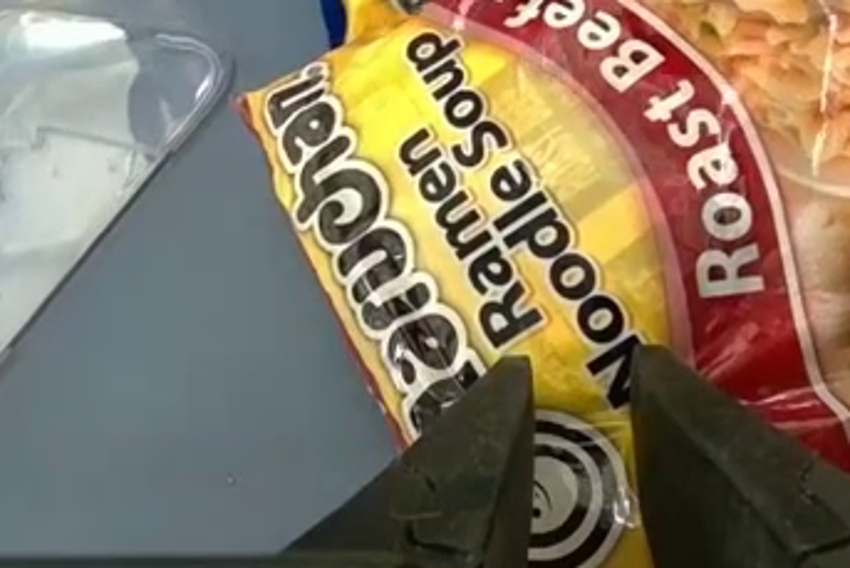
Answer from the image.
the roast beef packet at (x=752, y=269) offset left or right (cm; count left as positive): -2.2
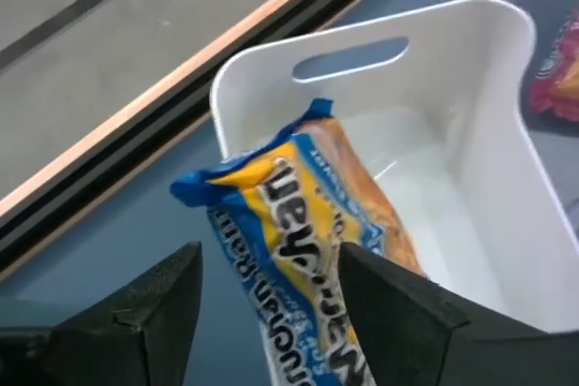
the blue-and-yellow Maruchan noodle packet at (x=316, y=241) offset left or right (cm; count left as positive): -1.5
